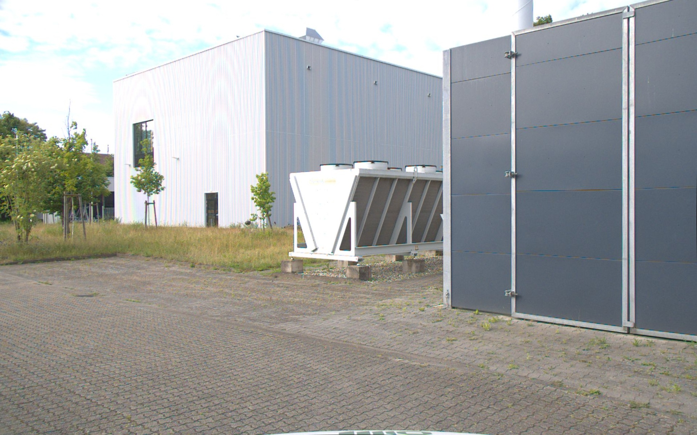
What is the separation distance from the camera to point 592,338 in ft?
22.3

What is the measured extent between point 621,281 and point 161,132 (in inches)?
2062

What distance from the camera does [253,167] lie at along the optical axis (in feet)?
147

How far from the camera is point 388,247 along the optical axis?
14094 millimetres

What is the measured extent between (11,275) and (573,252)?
15.7 meters

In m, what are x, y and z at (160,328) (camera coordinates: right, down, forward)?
(-2.83, 1.60, 8.55)

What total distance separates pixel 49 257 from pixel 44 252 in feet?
0.73

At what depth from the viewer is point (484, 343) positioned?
6872 millimetres

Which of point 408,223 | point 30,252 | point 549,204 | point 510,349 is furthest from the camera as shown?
point 30,252

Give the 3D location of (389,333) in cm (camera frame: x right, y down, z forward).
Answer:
(45, 147, 755)

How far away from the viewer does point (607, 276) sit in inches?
280

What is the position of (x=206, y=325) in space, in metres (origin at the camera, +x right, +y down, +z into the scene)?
(-2.19, 1.58, 8.69)

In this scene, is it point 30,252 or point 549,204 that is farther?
point 30,252

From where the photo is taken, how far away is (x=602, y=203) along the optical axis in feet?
23.3

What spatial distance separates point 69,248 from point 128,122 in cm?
4125

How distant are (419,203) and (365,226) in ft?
6.22

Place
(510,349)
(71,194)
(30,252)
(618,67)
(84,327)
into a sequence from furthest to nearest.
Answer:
(71,194)
(30,252)
(84,327)
(618,67)
(510,349)

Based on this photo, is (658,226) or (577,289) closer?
(658,226)

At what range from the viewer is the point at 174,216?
52958mm

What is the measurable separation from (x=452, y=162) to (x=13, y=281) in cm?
1251

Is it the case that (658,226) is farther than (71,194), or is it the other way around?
(71,194)

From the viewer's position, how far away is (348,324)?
832 centimetres

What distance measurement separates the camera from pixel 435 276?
13757 mm
